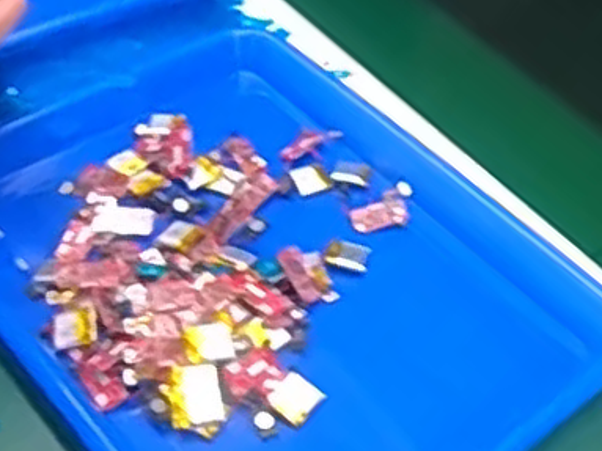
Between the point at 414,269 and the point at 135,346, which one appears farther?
the point at 414,269

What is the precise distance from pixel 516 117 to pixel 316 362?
923 millimetres

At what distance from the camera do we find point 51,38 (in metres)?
0.626

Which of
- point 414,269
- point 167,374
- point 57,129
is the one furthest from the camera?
point 57,129

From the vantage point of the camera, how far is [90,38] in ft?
2.096

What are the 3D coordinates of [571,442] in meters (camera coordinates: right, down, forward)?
(0.130, 0.105, 0.466)

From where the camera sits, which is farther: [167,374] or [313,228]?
[313,228]

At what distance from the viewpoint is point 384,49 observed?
126.6 cm

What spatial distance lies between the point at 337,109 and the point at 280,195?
3.85 inches

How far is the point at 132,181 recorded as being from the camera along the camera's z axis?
0.551 meters

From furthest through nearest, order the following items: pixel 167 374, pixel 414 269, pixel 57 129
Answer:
pixel 57 129 > pixel 414 269 > pixel 167 374

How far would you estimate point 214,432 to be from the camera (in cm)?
45.4

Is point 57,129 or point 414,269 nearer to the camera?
point 414,269

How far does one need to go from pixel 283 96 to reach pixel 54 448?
275mm

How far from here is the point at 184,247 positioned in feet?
1.717

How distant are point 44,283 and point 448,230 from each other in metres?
0.215

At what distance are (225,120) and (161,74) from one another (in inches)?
1.93

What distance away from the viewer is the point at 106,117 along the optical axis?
0.594m

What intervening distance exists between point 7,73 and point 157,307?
8.57 inches

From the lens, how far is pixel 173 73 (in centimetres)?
61.0

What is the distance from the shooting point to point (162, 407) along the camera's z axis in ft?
1.495

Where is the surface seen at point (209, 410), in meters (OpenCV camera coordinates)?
(-0.041, 0.085, 0.455)

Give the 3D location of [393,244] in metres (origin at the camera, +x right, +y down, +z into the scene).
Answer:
(0.051, 0.010, 0.536)
